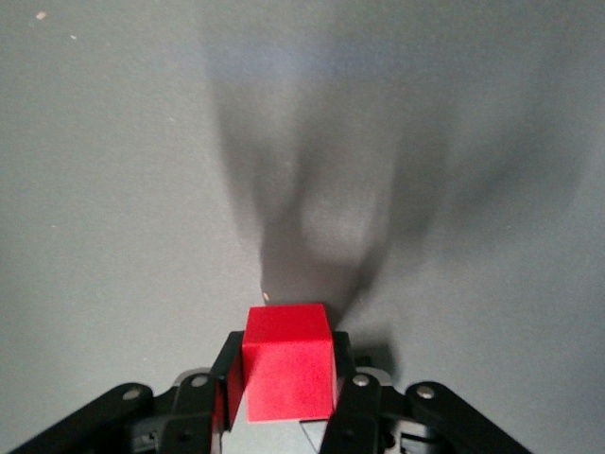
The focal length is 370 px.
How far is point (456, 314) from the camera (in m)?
0.166
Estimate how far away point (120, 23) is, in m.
0.126
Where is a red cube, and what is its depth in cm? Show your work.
Pixel: (288, 345)
Edges: (285, 305), (292, 419)
Size in the image = √((292 − 285)² + (419 − 305)²) = 114 px
True size ≈ 4.6 cm
Distance from the camera = focal length × true size ÷ size in the image = 370 × 4.6 ÷ 114 = 14.9 cm
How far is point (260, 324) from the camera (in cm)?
15.4
